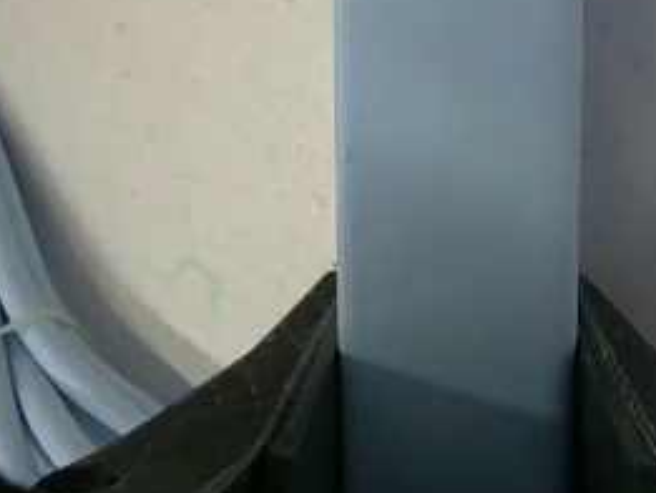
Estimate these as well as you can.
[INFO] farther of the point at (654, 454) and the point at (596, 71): The point at (596, 71)
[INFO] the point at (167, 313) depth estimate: 0.215 m
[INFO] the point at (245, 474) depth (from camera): 0.077 m
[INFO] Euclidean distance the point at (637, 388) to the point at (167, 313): 0.135 m
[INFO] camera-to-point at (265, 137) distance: 0.186 m
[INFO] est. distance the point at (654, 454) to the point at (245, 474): 0.033 m
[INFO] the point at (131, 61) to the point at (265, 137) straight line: 0.040 m
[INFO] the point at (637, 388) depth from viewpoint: 0.095 m
